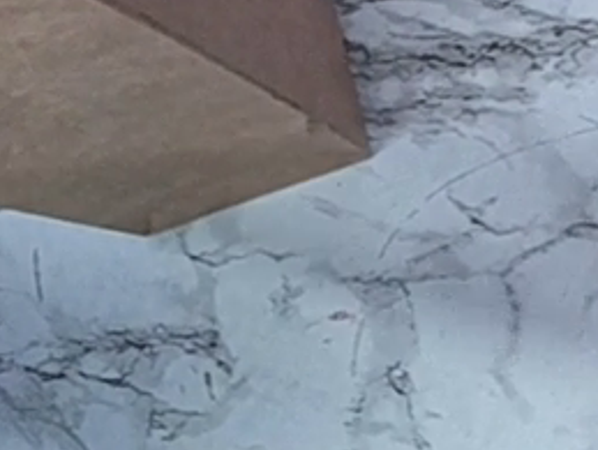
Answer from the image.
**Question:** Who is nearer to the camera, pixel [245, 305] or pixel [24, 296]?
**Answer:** pixel [245, 305]

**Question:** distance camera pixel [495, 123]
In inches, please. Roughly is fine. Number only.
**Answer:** 12

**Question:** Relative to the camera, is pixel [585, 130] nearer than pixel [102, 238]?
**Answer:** Yes

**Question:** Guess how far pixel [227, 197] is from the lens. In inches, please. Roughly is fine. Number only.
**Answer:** 13

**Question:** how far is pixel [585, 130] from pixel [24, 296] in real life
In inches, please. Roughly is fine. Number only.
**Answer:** 11

